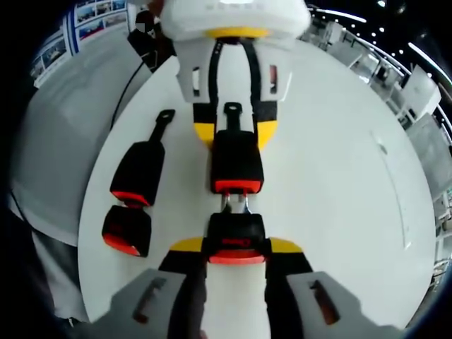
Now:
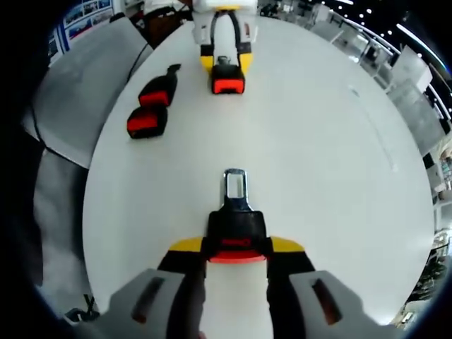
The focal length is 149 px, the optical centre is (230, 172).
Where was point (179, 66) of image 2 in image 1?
[172, 114]
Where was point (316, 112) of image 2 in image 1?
[344, 211]
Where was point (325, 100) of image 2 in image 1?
[355, 182]
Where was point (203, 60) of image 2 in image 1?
[198, 128]
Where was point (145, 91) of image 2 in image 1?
[118, 183]
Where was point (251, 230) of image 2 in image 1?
on the gripper
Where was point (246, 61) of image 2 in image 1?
[266, 134]
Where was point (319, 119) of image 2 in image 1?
[345, 221]
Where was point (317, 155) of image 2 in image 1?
hidden
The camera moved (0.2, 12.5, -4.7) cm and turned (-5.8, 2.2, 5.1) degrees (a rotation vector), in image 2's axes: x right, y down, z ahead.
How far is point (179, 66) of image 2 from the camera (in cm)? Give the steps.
Same point in image 1: (172, 114)
Lens distortion: too large to triangulate
Depth ≈ 24.2 cm
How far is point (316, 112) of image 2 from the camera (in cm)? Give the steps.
Same point in image 1: (344, 211)
Lens distortion: too large to triangulate
Depth ≈ 21.0 cm
